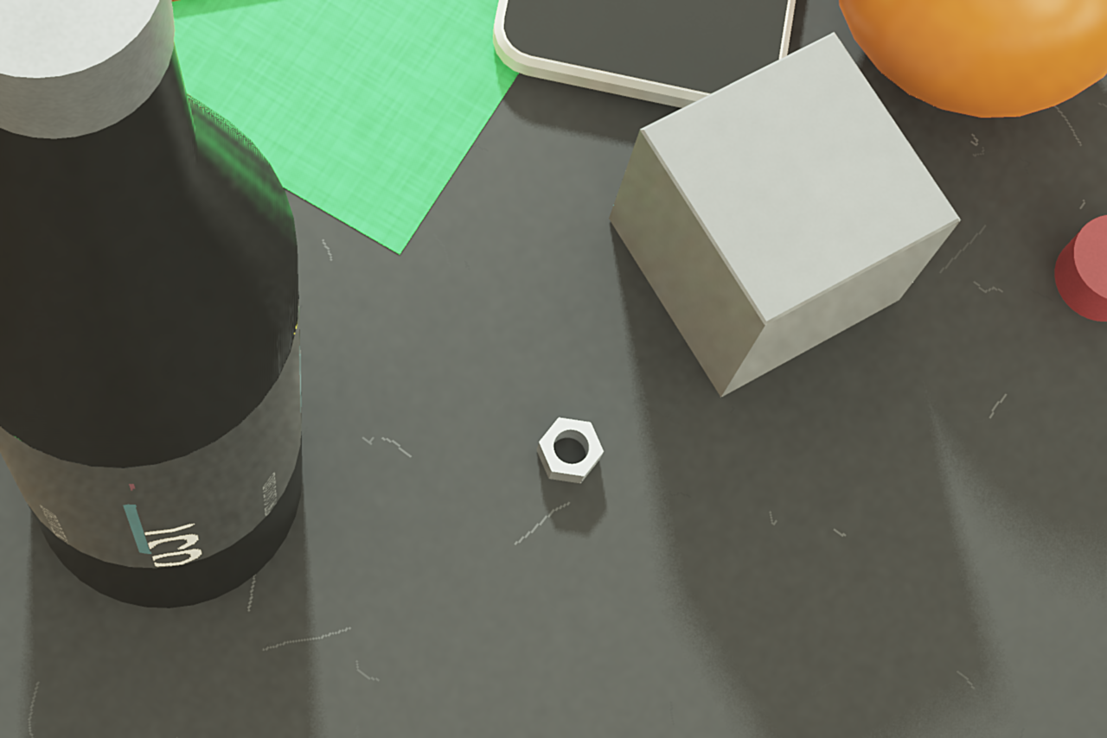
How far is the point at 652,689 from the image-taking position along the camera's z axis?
0.461 metres

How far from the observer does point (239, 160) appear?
318 millimetres

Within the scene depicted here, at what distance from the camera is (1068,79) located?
1.554 ft

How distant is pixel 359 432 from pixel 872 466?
120 millimetres

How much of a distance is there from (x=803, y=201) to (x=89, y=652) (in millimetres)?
184

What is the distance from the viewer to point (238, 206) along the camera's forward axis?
0.313 meters

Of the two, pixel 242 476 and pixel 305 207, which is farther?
pixel 305 207

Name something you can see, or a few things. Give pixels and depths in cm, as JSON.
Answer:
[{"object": "block", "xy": [778, 213], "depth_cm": 44.5}]

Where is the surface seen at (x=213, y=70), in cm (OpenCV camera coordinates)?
(-8.2, -7.2, 49.7)

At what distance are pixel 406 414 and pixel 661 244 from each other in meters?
0.070

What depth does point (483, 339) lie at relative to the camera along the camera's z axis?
0.483 meters

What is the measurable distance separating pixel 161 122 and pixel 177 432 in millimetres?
77

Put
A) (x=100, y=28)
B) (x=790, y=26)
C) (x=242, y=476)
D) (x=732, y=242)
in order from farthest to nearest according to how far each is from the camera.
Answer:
(x=790, y=26) → (x=732, y=242) → (x=242, y=476) → (x=100, y=28)

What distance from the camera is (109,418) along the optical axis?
0.323 m

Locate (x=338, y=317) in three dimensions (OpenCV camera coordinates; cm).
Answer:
(-5.0, -1.2, 48.1)

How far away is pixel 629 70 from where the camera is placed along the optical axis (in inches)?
19.67

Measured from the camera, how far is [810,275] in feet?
1.446

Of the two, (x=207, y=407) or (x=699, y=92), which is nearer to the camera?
(x=207, y=407)
